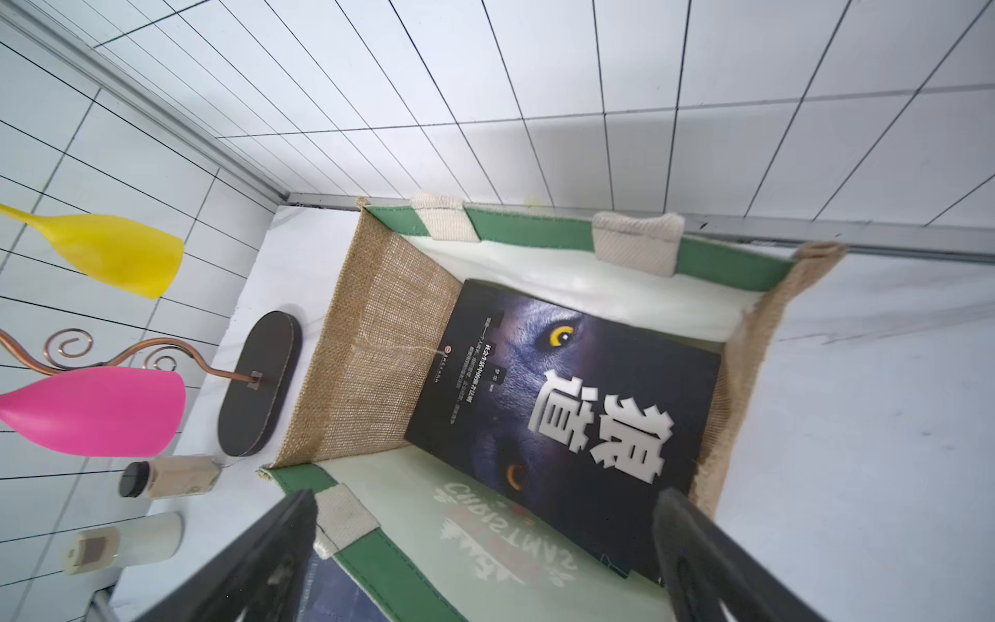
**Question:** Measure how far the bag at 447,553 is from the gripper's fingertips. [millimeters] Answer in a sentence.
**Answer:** The distance from the fingertips to the bag at 447,553 is 147 millimeters.

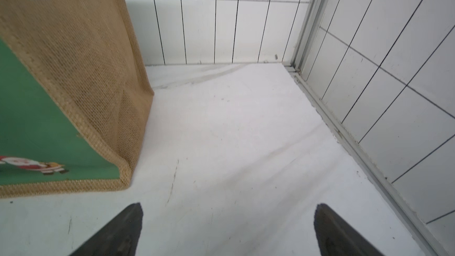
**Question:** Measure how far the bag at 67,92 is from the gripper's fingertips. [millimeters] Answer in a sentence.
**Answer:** The distance from the fingertips to the bag at 67,92 is 155 millimeters.

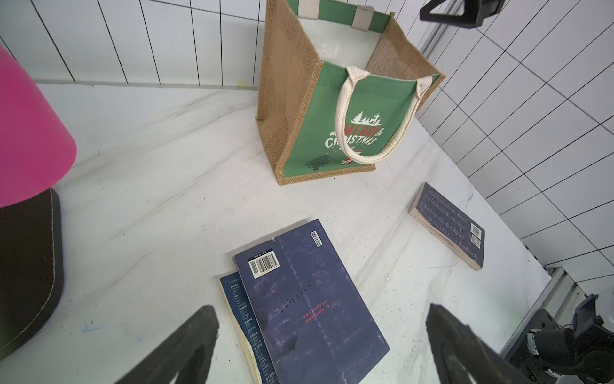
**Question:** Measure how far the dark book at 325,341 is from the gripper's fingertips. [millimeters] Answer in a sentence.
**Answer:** The distance from the fingertips to the dark book at 325,341 is 226 millimeters.

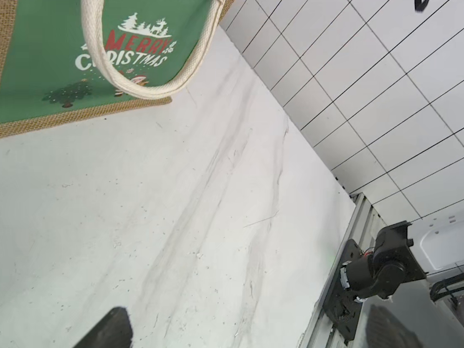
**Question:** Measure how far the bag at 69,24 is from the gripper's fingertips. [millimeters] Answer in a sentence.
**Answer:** The distance from the fingertips to the bag at 69,24 is 257 millimeters.

